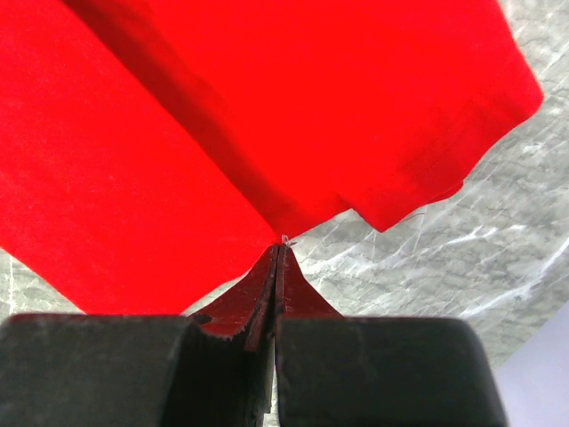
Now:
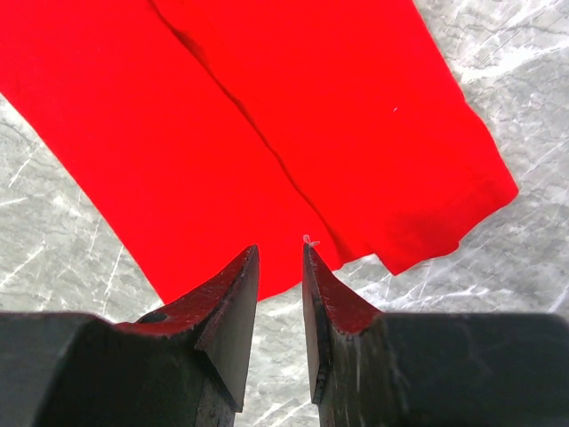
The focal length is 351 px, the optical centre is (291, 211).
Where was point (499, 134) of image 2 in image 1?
[511, 14]
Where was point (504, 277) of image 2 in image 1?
[515, 211]
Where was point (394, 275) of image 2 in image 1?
[379, 232]
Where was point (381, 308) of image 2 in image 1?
[369, 271]
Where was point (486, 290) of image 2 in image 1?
[494, 229]
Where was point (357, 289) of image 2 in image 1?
[335, 256]
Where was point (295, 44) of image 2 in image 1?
out of view
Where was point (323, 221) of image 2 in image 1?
[277, 176]
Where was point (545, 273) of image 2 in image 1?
[564, 198]
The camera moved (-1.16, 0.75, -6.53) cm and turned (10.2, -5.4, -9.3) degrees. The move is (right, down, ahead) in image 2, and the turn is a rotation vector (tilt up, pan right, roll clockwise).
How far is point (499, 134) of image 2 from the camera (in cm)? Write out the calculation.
In image 1: (511, 14)
Lens distortion: small
Corrected for the turn = (511, 14) rotated by (-10.2, 5.4, 9.3) degrees = (566, 118)
Disparity in x = 566 - 499 = 67 px
Pixels from centre = 566 - 291 = 275 px
Depth = (focal length × move right - pixels from centre × move ahead) / disparity = (351 × (-1.16) - 275 × (-6.53)) / 67 = (-407.16 - (-1795.75)) / 67 = 1388.59 / 67 = 20.7 cm
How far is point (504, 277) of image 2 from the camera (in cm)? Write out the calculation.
In image 1: (515, 211)
Lens distortion: small
Corrected for the turn = (515, 211) rotated by (-10.2, 5.4, 9.3) degrees = (563, 319)
Disparity in x = 563 - 504 = 59 px
Pixels from centre = 563 - 291 = 272 px
Depth = (focal length × move right - pixels from centre × move ahead) / disparity = (351 × (-1.16) - 272 × (-6.53)) / 59 = (-407.16 - (-1776.16)) / 59 = 1369 / 59 = 23.2 cm
